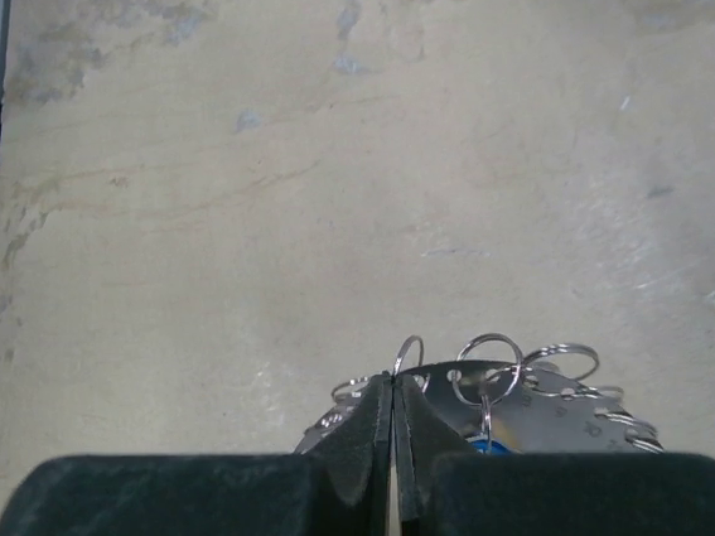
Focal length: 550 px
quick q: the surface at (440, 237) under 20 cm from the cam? no
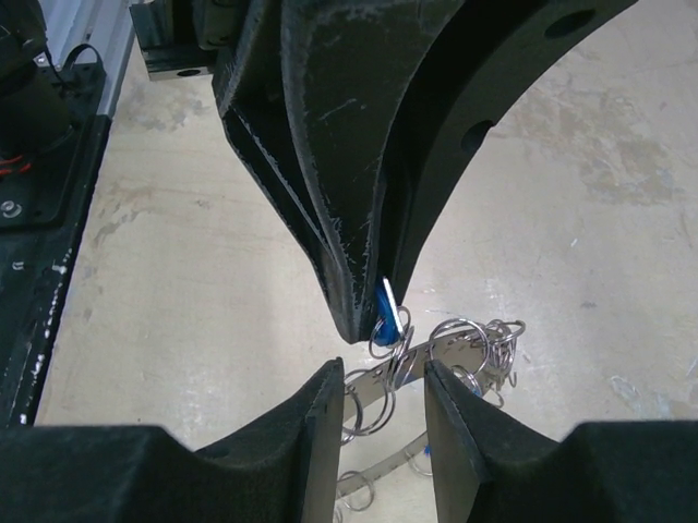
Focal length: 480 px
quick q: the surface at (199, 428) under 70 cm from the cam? yes
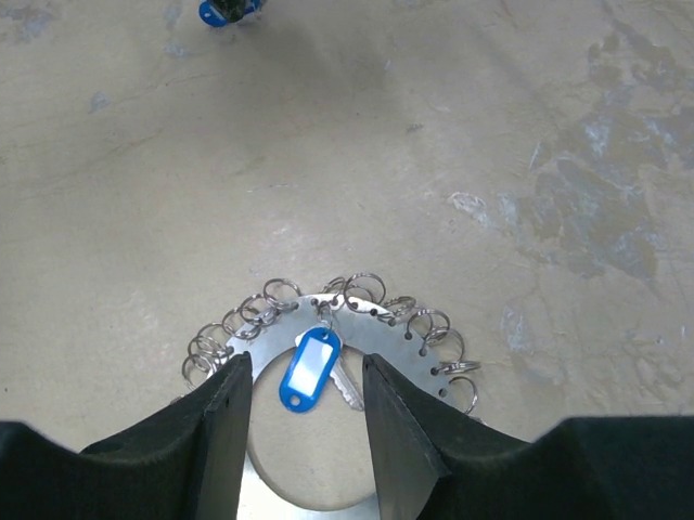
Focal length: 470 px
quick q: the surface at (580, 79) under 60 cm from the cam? yes
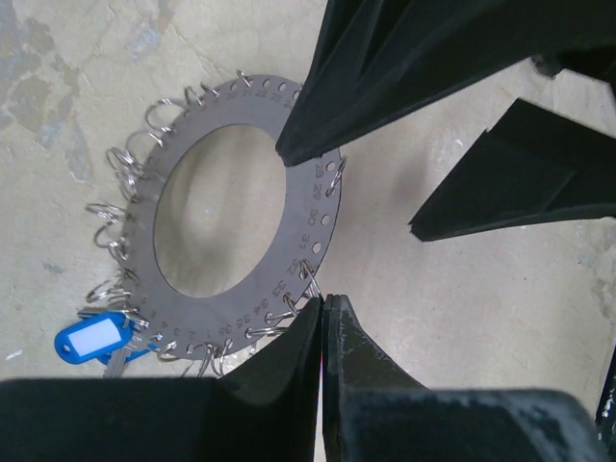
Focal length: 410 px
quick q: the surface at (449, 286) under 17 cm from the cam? no
